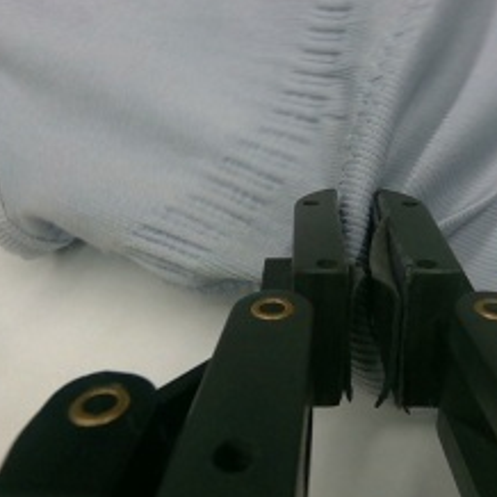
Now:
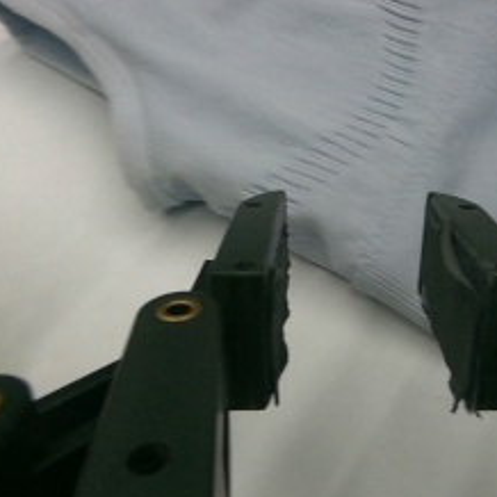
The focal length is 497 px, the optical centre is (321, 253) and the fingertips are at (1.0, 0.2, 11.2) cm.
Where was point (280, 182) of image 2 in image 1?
[179, 218]
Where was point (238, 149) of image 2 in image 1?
[120, 166]
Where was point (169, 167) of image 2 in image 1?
[24, 205]
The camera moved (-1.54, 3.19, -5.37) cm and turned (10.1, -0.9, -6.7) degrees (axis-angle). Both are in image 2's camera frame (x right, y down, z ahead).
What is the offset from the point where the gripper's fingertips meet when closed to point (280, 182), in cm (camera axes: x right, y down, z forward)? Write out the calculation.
Same point in image 1: (179, 218)
Lens distortion: small
With the camera's turn undone = (179, 218) rotated by (-10.1, 0.9, 6.7) degrees = (187, 290)
Parallax in y = 290 − 182 = 108 px
Pixels from centre = 290 − 253 = 37 px
Depth = (focal length × move down − pixels from centre × move ahead) / parallax = (497 × 3.19 − 37 × (-5.37)) / 108 = (1585.43 − (-198.69)) / 108 = 1784.12 / 108 = 16.5 cm
Right of the camera = (x − centre x) × depth / focal length = (280 − 321) × 16.5 / 497 = -1.4 cm
Down from the camera = (y − centre y) × depth / focal length = (182 − 253) × 16.5 / 497 = -2.4 cm
Offset = (right, down, depth) − fingertips = (-1.4, -2.4, 16.5) − (1.0, 0.2, 11.2) = (-2.4, -2.6, 5.3) cm
Would closing now pinch that exact spot? no
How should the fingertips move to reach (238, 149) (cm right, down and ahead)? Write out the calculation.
Same point in image 1: (120, 166)
Lens distortion: small
With the camera's turn undone = (120, 166) rotated by (-10.1, 0.9, 6.7) degrees = (139, 233)
Parallax in x = 139 − 238 = -99 px
Pixels from centre = 139 − 321 = -182 px
Depth = (focal length × move right − pixels from centre × move ahead) / parallax = (497 × (-1.54) − (-182) × (-5.37)) / (-99) = (-765.38 − 977.34) / (-99) = -1742.72 / (-99) = 17.6 cm
Right of the camera = (x − centre x) × depth / focal length = (238 − 321) × 17.6 / 497 = -2.9 cm
Down from the camera = (y − centre y) × depth / focal length = (149 − 253) × 17.6 / 497 = -3.7 cm
Offset = (right, down, depth) − fingertips = (-2.9, -3.7, 17.6) − (1.0, 0.2, 11.2) = (-3.9, -3.9, 6.4) cm
Would closing now pinch that exact spot? no
